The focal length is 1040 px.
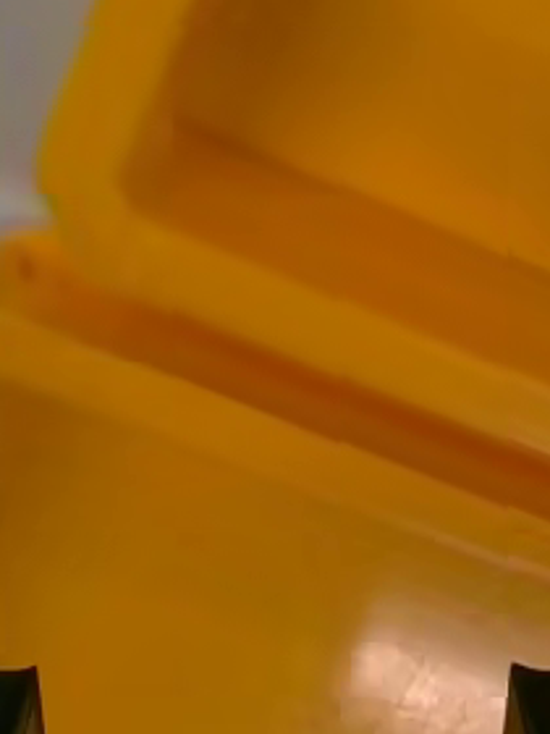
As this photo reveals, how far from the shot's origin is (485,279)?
0.263m

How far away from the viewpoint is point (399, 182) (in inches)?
10.41

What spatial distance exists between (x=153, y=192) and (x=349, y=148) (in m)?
0.067

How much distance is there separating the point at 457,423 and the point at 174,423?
60 mm

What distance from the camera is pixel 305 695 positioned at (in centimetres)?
34.0

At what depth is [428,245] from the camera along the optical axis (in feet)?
0.870

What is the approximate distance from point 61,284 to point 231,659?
16.3 cm

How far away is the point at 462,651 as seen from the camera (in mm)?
332

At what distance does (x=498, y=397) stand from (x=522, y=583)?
0.119m

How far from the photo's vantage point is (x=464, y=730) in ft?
1.137

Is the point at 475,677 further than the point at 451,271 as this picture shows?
Yes

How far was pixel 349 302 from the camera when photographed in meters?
0.212

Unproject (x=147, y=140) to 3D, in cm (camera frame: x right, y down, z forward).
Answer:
(-2.5, -4.4, 19.8)

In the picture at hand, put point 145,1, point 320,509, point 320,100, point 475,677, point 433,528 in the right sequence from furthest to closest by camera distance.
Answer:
point 475,677, point 320,509, point 320,100, point 433,528, point 145,1

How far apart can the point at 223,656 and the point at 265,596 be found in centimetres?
2.6

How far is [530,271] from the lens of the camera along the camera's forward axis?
0.276 meters

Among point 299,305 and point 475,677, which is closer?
point 299,305

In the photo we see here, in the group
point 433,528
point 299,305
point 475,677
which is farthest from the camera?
point 475,677

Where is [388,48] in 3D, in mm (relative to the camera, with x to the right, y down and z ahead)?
(28, -79, 248)

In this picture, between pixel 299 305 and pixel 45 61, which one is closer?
pixel 299 305

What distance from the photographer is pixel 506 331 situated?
0.238 meters

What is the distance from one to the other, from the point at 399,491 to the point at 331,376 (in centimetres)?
3.0

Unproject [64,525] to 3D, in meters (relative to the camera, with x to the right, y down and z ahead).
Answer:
(-0.061, 0.045, 0.311)
